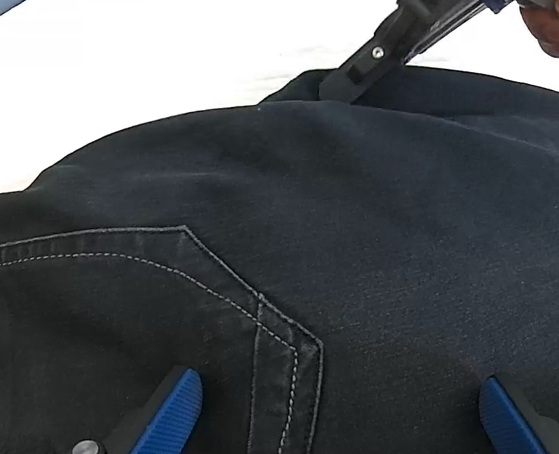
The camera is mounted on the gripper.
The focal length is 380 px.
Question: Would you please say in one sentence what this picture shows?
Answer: The picture shows a close view of a dark garment with stitched seams on a white surface, with gripper parts at the edges of the view.

Question: Can you see whether the point at (218,29) or the surface at (257,436) is farther from the camera?
Answer: point at (218,29)

Question: Not the pixel distance, the real one: how far is the point at (218,29) from the surface at (257,436)? (in inches) No need to be exact. Number only.
Answer: 13

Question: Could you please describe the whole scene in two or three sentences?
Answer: A dark piece of clothing with visible light stitching fills most of the view, lying against a white background. Two blue-padded gripper fingers reach in from the bottom of the picture. At the top right, another dark mechanical tool touches the fabric.

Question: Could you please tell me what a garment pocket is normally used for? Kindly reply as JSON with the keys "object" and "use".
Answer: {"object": "garment pocket", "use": "holding small personal items"}

